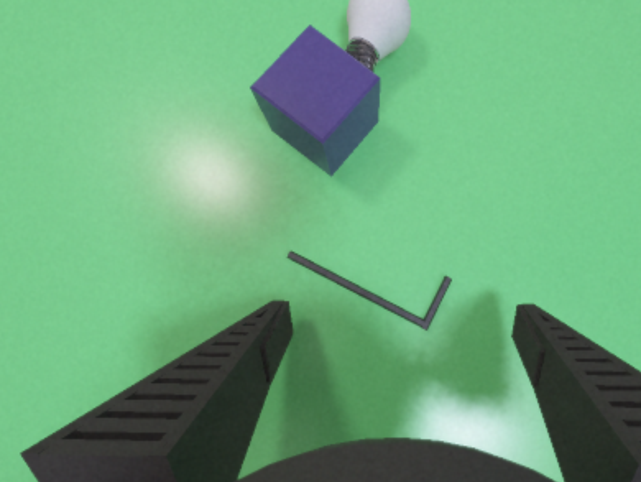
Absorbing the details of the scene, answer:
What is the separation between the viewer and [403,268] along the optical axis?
13.3 centimetres

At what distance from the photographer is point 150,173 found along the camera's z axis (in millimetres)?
152

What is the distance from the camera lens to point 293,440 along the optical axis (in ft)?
0.414

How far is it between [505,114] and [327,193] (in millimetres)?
76

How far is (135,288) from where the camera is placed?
144 mm

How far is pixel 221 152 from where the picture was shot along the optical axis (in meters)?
0.151

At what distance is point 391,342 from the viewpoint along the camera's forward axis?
5.05 inches

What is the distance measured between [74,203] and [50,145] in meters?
0.023

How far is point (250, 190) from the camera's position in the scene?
146 millimetres

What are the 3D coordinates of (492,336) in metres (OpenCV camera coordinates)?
(0.062, 0.034, 0.124)

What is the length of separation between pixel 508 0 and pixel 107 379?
0.205 metres

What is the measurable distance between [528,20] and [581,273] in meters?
0.105

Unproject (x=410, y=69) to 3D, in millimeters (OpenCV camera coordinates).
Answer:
(37, -66, 149)

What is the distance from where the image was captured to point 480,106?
14.2 cm
